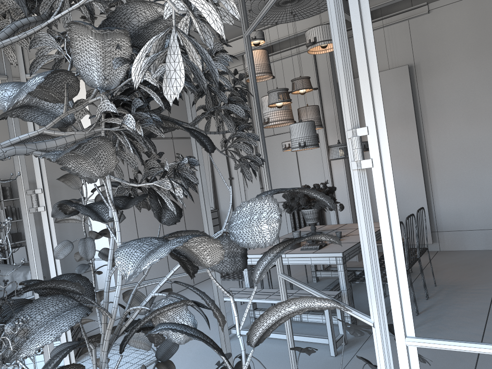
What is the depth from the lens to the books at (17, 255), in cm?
843.1
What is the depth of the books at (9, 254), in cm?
854.8
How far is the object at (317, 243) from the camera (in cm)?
476.5
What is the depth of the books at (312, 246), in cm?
443.5
